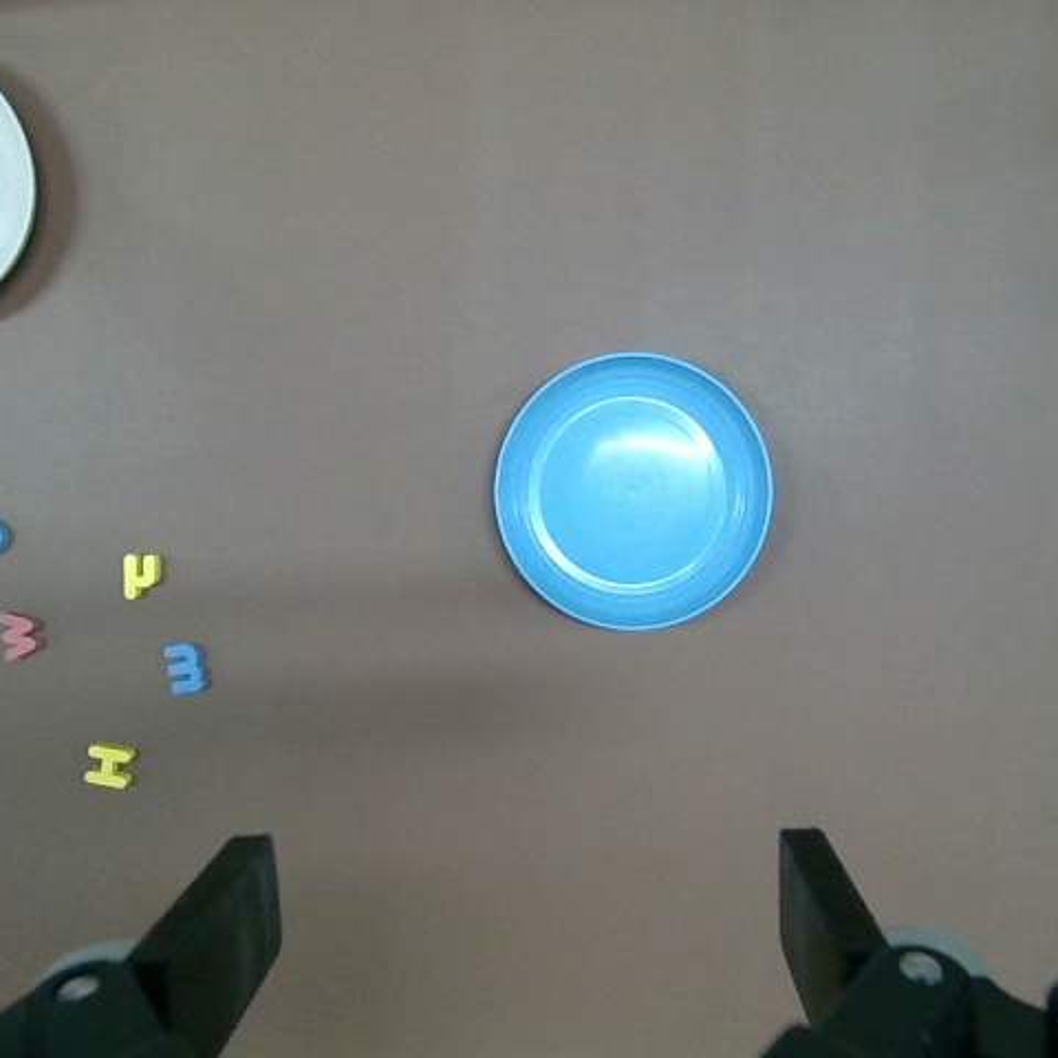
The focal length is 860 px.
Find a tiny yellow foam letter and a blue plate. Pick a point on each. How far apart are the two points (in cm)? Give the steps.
Tiny yellow foam letter: at (137, 567), depth ~ 63.0 cm
Blue plate: at (633, 483), depth ~ 62.3 cm
Difference across the image ~ 37.3 cm
Depth difference = 63.0 - 62.3 = 0.7 cm
Distance = sqrt(difference across the image**2 + depth difference**2) = sqrt(37.3**2 + 0.7**2) = 37.3 cm
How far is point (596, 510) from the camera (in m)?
0.62
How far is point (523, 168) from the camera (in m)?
0.61
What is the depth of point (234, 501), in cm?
63.1
